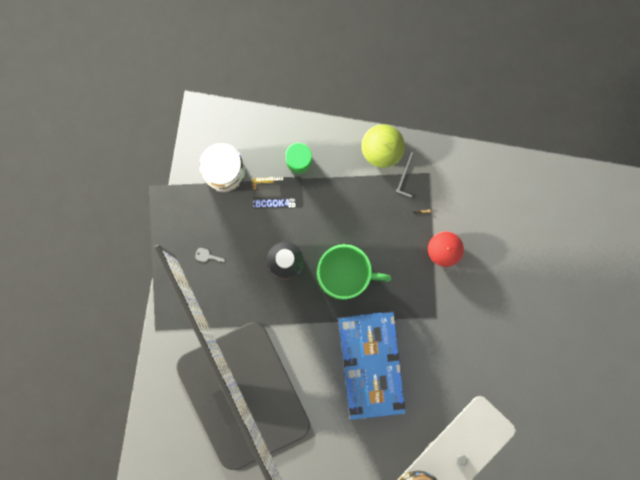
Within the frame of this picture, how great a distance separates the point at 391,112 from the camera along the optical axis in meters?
3.773

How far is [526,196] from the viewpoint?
300.2 centimetres

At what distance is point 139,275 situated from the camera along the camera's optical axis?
147.51 inches

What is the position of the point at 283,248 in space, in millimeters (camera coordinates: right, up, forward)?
(-61, -14, 2858)

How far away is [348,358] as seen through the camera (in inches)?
114.83

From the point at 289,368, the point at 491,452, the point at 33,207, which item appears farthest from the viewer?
the point at 33,207

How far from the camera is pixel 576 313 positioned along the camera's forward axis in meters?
2.991

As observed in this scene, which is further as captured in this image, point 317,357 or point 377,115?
point 377,115

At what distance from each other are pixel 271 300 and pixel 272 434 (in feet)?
0.761

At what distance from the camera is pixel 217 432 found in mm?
2961

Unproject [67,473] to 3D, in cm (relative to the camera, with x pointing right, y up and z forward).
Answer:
(-54.8, -50.7, 372.0)

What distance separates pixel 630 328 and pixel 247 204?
0.703m

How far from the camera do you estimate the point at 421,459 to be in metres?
2.794

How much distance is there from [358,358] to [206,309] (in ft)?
0.929

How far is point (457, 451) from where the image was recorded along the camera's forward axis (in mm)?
2795

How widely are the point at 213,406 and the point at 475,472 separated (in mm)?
478

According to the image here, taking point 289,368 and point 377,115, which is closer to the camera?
point 289,368
